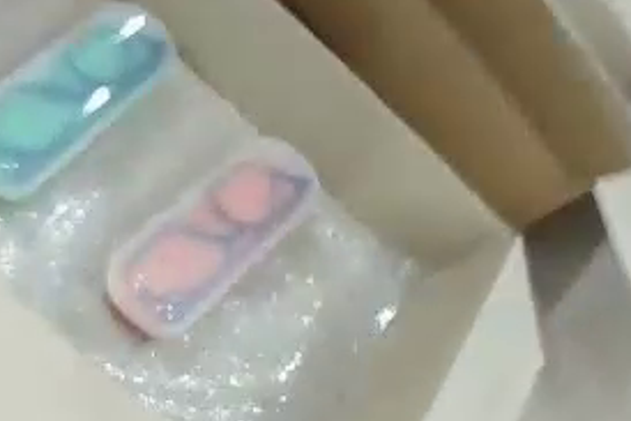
the pale pink case @ (215, 235) aperture needed ... 6.4 cm
the mint-green case @ (63, 102) depth value ... 48.1 cm
camera-to-pale pink case @ (215, 235) distance ... 53.3 cm
